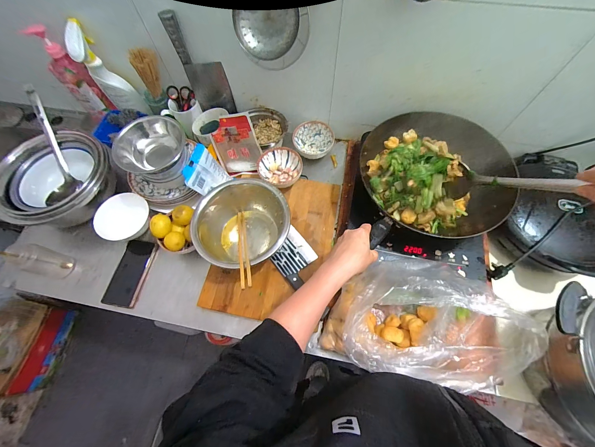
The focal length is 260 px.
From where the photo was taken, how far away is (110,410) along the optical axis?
4.106 ft

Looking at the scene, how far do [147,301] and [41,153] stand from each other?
1.594ft

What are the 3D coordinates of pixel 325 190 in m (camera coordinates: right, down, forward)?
(0.075, -0.087, 0.693)

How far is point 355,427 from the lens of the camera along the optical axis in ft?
0.618

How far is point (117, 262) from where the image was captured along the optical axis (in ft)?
2.118

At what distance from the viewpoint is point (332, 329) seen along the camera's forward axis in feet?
1.744

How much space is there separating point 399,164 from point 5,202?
0.862 meters

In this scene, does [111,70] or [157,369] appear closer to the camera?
[111,70]

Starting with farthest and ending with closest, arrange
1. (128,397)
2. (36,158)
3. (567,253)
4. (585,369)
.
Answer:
1. (128,397)
2. (36,158)
3. (567,253)
4. (585,369)

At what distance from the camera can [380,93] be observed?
0.642 meters

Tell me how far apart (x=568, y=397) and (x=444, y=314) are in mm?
240

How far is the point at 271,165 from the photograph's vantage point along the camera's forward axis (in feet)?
2.314

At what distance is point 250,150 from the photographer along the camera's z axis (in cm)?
68.9

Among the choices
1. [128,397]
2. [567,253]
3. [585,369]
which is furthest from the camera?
[128,397]

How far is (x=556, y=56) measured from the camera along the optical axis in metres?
0.501

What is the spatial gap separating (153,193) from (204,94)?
0.999 feet

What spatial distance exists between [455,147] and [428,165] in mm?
184

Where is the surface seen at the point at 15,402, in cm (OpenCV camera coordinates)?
(-125.8, 80.2, 115.7)

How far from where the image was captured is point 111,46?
2.132ft

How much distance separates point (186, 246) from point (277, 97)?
0.472m

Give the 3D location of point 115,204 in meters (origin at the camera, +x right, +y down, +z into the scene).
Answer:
(-0.444, -0.047, 0.633)

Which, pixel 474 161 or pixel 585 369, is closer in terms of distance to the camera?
pixel 585 369

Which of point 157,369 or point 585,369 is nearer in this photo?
point 585,369
